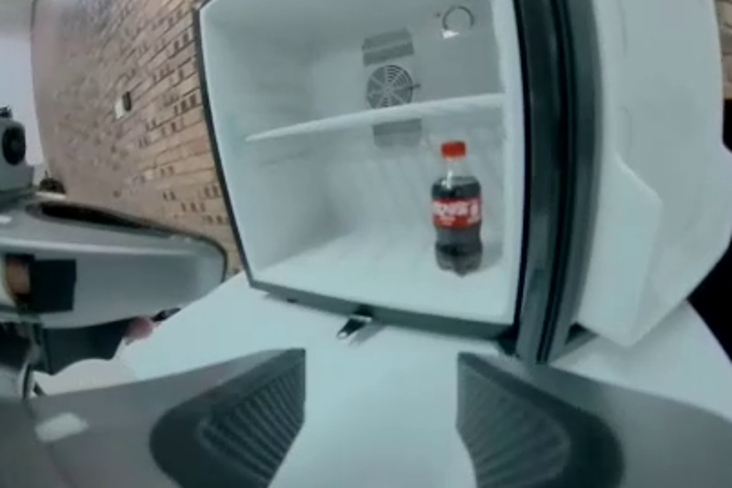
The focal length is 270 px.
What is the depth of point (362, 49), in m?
0.423
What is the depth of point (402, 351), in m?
0.305
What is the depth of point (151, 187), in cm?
124.6
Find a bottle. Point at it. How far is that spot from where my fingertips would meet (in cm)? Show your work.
Where the fingertips would meet: pixel (361, 352), depth ≈ 10.7 cm
Bottle: pixel (456, 196), depth ≈ 29.8 cm
Ahead = object depth − fingertip depth = 29.8 − 10.7 = 19.1 cm
Right of the fingertips ≈ 9.4 cm
Down from the fingertips ≈ -8.3 cm
Total distance = √(ahead² + right² + down²) = √(19.1² + 9.4² + (-8.3)²) = 22.8 cm
